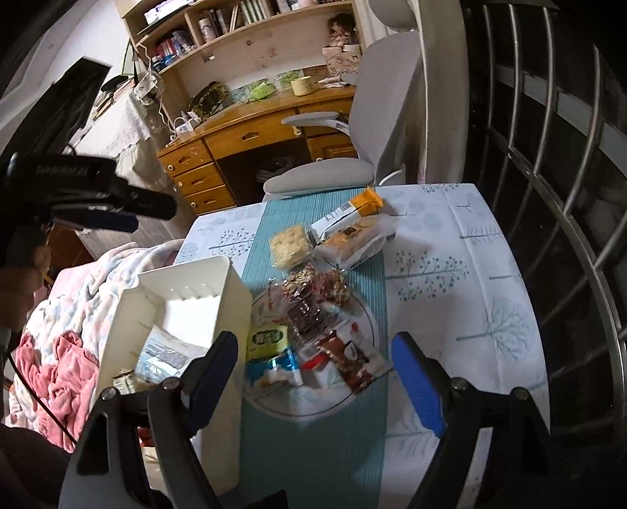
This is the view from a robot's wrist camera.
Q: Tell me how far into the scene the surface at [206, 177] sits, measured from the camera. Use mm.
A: The camera is 1162mm from the surface at [206, 177].
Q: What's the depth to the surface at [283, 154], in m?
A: Around 1.533m.
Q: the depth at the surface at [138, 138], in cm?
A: Roughly 96.0cm from the viewpoint.
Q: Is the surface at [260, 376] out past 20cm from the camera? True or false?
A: True.
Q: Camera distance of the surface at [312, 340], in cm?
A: I'd say 29.5cm.
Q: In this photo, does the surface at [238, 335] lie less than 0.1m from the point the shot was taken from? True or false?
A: False.
